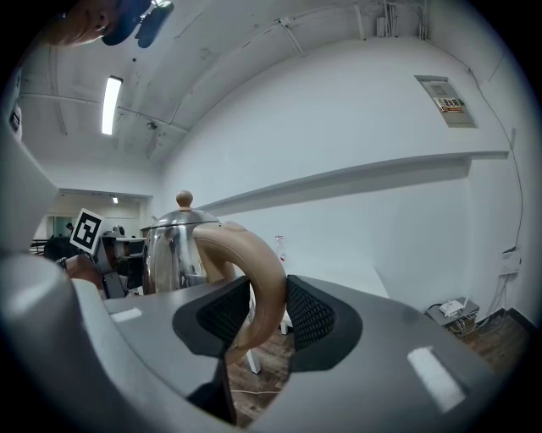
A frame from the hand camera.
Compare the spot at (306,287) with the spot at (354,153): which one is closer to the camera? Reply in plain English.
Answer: For the spot at (306,287) versus the spot at (354,153), closer to the camera is the spot at (306,287).
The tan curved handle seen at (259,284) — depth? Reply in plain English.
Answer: The tan curved handle seen at (259,284) sits 9.5 centimeters from the camera.
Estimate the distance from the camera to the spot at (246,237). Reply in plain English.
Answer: The spot at (246,237) appears at a camera distance of 10.1 centimeters.
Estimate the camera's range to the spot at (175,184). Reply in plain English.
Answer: Along the camera's viewing axis, the spot at (175,184) is 172.2 centimeters out.
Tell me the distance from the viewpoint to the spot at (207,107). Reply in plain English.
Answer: In this image, the depth of the spot at (207,107) is roughly 118.0 centimeters.
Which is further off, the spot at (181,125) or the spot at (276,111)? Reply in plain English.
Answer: Between the spot at (181,125) and the spot at (276,111), the greater distance from the camera belongs to the spot at (181,125).
